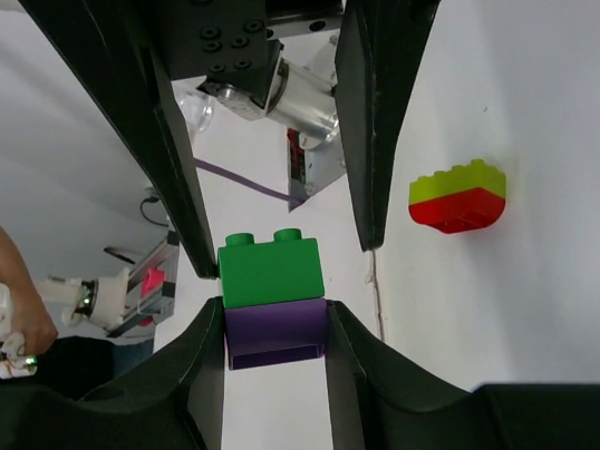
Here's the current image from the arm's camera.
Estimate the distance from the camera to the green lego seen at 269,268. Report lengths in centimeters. 13.5 cm
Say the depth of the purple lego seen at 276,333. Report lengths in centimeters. 13.3 cm
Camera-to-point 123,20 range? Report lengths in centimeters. 10.2 cm
